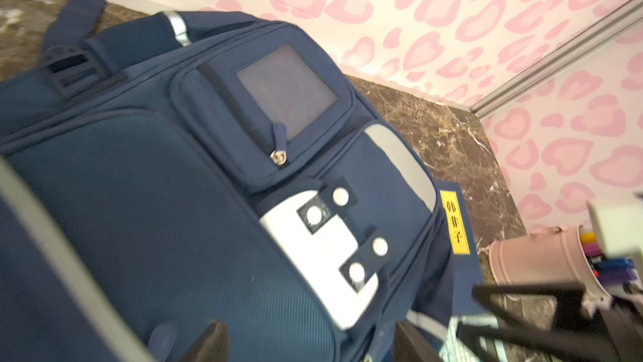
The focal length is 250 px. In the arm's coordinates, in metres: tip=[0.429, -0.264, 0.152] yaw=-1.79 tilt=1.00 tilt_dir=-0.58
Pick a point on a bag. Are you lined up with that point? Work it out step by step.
Bag: pixel (191, 181)
Where the gripper would land if lowered straight down: (243, 329)
Gap right in the picture ≈ -0.048 m
Gap up in the picture ≈ 0.090 m
Picture right, in the arm's axes = (cos(yaw), sin(yaw)) = (cos(-1.79), sin(-1.79)) = (-0.217, -0.976)
Picture up, in the arm's axes = (-sin(yaw), cos(yaw)) = (0.976, -0.217)
Move = gap right · picture right + gap up · picture up = -0.048 · (-0.217, -0.976) + 0.090 · (0.976, -0.217) = (0.098, 0.027) m
Goal = tip + move = (0.429, -0.264) + (0.098, 0.027) = (0.527, -0.237) m
Distance to move = √(0.098² + 0.027²) = 0.102 m
Lined up (within 0.02 m)? 0.102 ≥ 0.02, so no
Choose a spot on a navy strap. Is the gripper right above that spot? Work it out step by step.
Navy strap: pixel (72, 28)
Where the gripper would land if lowered straight down: (243, 329)
Gap right in the picture ≈ -0.167 m
Gap up in the picture ≈ 0.231 m
Picture right, in the arm's axes = (cos(yaw), sin(yaw)) = (cos(-1.79), sin(-1.79)) = (-0.217, -0.976)
Picture up, in the arm's axes = (-sin(yaw), cos(yaw)) = (0.976, -0.217)
Move = gap right · picture right + gap up · picture up = -0.167 · (-0.217, -0.976) + 0.231 · (0.976, -0.217) = (0.262, 0.113) m
Goal = tip + move = (0.429, -0.264) + (0.262, 0.113) = (0.691, -0.151) m
Distance to move = √(0.262² + 0.113²) = 0.285 m
Lined up (within 0.02 m)? 0.285 ≥ 0.02, so no
